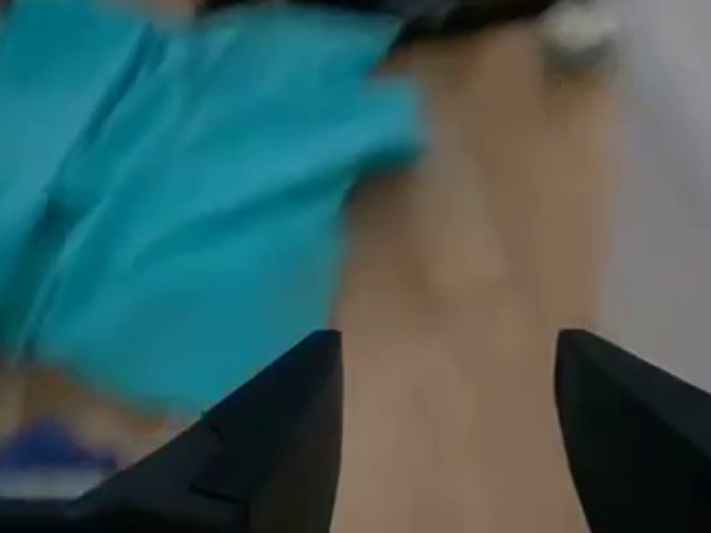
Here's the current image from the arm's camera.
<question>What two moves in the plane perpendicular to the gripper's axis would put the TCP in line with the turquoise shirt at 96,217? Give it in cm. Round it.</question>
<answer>Left by 17 cm and down by 7 cm.</answer>
